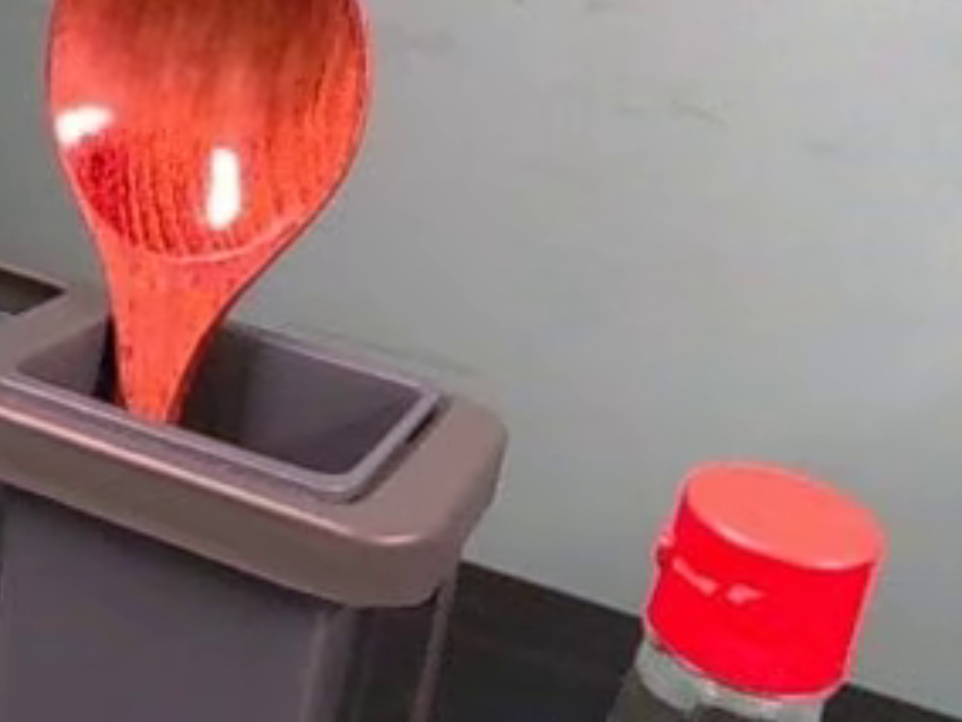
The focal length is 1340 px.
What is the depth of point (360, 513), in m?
0.191
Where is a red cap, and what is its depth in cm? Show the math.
Position in the image: (763, 560)
Endpoints: (659, 548), (860, 609)
Size in pixels = √((860 - 659)² + (609 - 548)²) = 210 px
Real size ≈ 2.8 cm
Depth = focal length · real size / size in pixels = 1340 · 2.8 / 210 = 17.9 cm
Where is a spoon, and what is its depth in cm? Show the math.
Position in the image: (208, 45)
Endpoints: (66, 176), (368, 100)
Size in pixels = √((368 - 66)² + (176 - 100)²) = 311 px
Real size ≈ 5.6 cm
Depth = focal length · real size / size in pixels = 1340 · 5.6 / 311 = 24.1 cm
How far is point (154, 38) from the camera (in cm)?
24.1
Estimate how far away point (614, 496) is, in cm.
79.6
